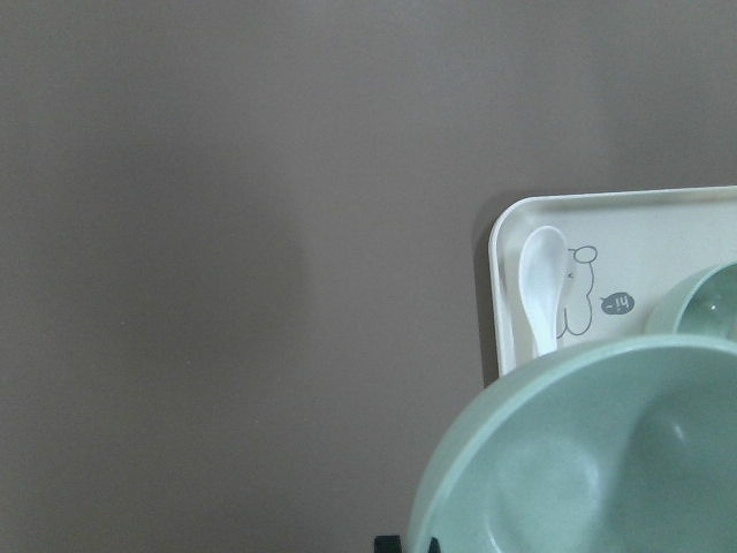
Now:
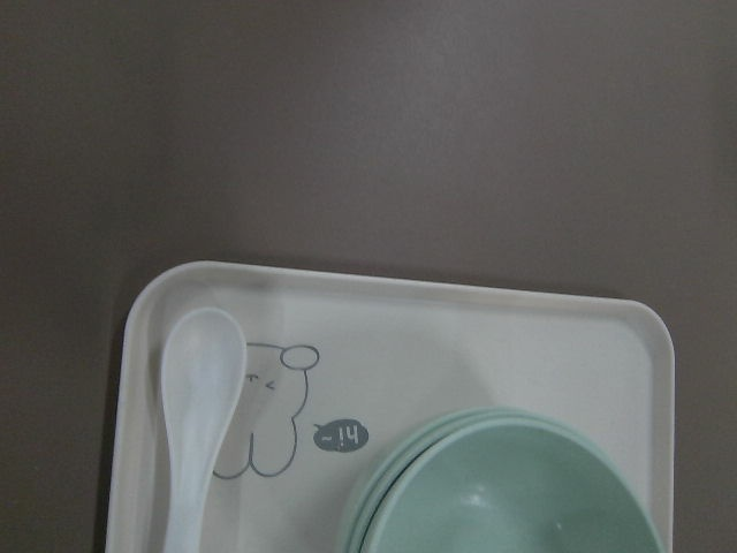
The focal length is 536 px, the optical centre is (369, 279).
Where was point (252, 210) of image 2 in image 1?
[541, 155]
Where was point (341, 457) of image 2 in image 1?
[620, 318]
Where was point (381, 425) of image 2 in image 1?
[642, 294]
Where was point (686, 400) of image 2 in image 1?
out of view
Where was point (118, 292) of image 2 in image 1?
[473, 224]
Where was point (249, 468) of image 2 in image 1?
[566, 331]
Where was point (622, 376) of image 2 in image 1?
out of view
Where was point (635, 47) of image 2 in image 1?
out of view
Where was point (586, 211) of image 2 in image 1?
out of view
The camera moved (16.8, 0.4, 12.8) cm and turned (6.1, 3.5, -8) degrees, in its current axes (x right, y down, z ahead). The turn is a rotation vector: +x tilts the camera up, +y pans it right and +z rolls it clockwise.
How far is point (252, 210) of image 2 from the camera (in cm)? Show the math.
In image 1: (541, 155)
Lens distortion: small
Without the rotation = (541, 155) rotated by (-6.1, -3.5, 8) degrees = (514, 237)
Disparity in x = 514 - 252 = 262 px
Pixels from centre = 514 - 369 = 145 px
Depth = (focal length * move right - pixels from centre * move ahead) / disparity = (536 * 16.8 - 145 * 12.8) / 262 = (9004.8 - 1856) / 262 = 7148.8 / 262 = 27.3 cm
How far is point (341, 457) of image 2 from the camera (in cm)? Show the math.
In image 1: (620, 318)
Lens distortion: small
Without the rotation = (620, 318) rotated by (-6.1, -3.5, 8) degrees = (573, 406)
Disparity in x = 573 - 341 = 232 px
Pixels from centre = 573 - 369 = 204 px
Depth = (focal length * move right - pixels from centre * move ahead) / disparity = (536 * 16.8 - 204 * 12.8) / 232 = (9004.8 - 2611.2) / 232 = 6393.6 / 232 = 27.6 cm
